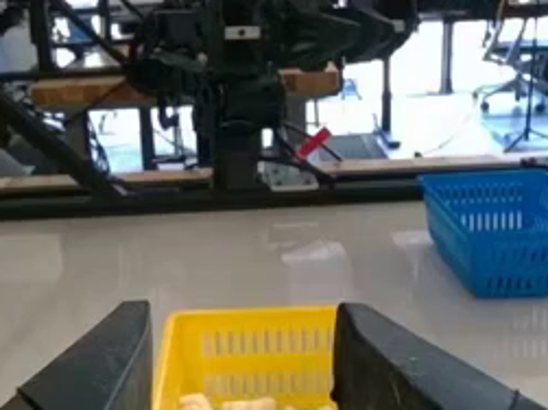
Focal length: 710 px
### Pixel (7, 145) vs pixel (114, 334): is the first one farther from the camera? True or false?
True

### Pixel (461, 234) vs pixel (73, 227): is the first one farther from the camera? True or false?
False

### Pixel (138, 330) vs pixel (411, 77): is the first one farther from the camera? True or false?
False

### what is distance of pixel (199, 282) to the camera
About 25.2 inches

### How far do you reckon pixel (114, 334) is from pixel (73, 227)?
About 28.9 inches

